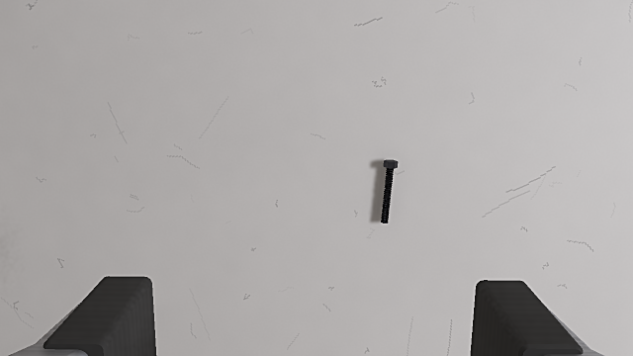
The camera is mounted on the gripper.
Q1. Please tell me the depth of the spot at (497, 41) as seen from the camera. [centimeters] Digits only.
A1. 20.7

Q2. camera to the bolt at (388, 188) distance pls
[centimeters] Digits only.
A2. 21.6

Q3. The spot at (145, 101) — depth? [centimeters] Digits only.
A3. 21.3

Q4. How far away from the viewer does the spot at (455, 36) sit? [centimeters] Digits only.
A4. 20.7

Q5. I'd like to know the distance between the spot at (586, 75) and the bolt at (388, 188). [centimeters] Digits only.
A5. 8.3

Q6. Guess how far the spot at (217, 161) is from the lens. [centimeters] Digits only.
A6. 21.8

